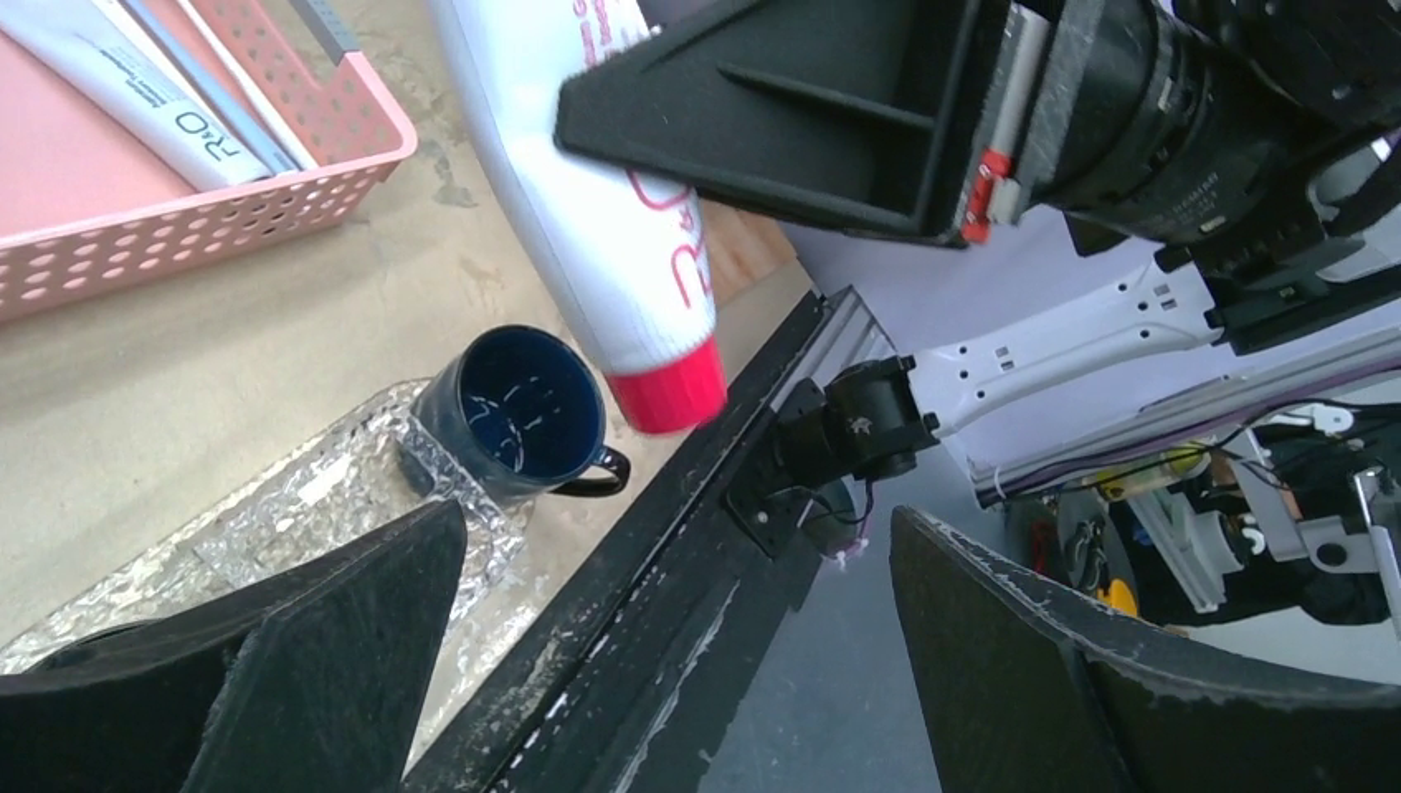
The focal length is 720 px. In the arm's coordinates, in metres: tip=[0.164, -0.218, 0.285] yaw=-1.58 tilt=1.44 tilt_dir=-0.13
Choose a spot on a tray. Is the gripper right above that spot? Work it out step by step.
Tray: pixel (109, 227)
Going straight down, the gripper lands at: (290, 690)
Offset right in the picture ≈ -0.130 m
Offset up in the picture ≈ 0.146 m
Picture right, in the arm's axes = (cos(yaw), sin(yaw)) = (cos(-1.58), sin(-1.58)) = (-0.009, -1.000)
Picture up, in the arm's axes = (-sin(yaw), cos(yaw)) = (1.000, -0.009)
Move = offset right × picture right + offset up × picture up = -0.130 × (-0.009, -1.000) + 0.146 × (1.000, -0.009) = (0.147, 0.129) m
Goal = tip + move = (0.164, -0.218) + (0.147, 0.129) = (0.311, -0.089) m
Length of the move = √(0.147² + 0.129²) = 0.196 m
Lined up (within 0.02 m)? 0.196 ≥ 0.02, so no
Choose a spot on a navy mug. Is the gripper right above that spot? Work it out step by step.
Navy mug: pixel (508, 408)
Going straight down, the gripper lands at: (290, 690)
Offset right in the picture ≈ 0.069 m
Offset up in the picture ≈ 0.169 m
Picture right, in the arm's axes = (cos(yaw), sin(yaw)) = (cos(-1.58), sin(-1.58)) = (-0.009, -1.000)
Picture up, in the arm's axes = (-sin(yaw), cos(yaw)) = (1.000, -0.009)
Move = offset right × picture right + offset up × picture up = 0.069 × (-0.009, -1.000) + 0.169 × (1.000, -0.009) = (0.168, -0.071) m
Goal = tip + move = (0.164, -0.218) + (0.168, -0.071) = (0.332, -0.289) m
Length of the move = √(0.168² + (-0.071)²) = 0.182 m
Lined up (within 0.02 m)? 0.182 ≥ 0.02, so no
